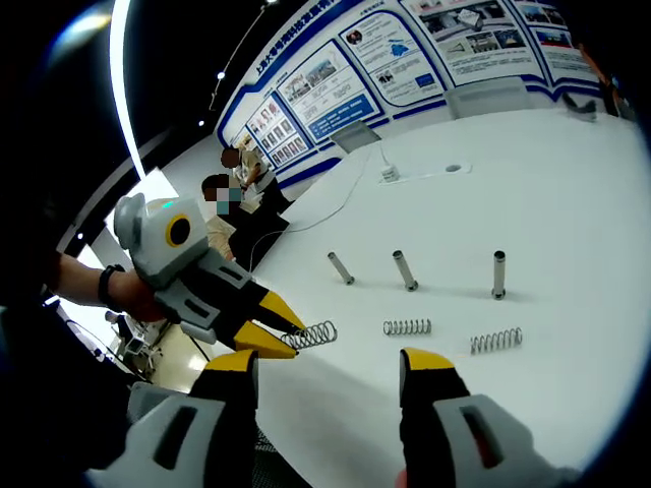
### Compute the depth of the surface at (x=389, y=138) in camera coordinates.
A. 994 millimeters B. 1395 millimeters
A.

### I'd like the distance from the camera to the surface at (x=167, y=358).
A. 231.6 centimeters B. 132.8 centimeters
A.

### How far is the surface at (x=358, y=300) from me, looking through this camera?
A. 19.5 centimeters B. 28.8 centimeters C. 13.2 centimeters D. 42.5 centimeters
B.

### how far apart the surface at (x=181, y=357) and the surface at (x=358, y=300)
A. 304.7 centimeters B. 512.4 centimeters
A.

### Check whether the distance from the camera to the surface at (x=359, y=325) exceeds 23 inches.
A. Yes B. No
B.

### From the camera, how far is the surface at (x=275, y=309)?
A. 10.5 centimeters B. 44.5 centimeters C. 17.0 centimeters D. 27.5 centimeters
C.

